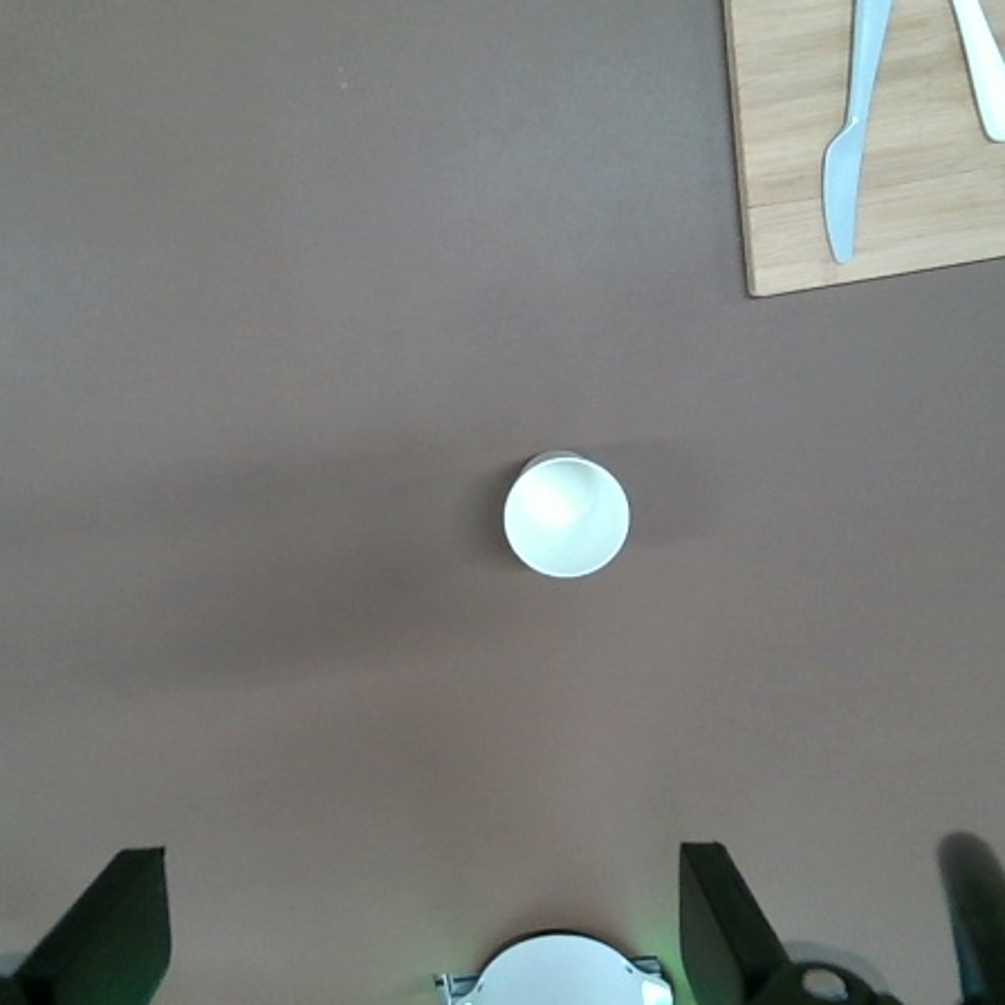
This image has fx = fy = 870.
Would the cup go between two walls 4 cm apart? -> nope
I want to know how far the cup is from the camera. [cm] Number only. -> 56.0
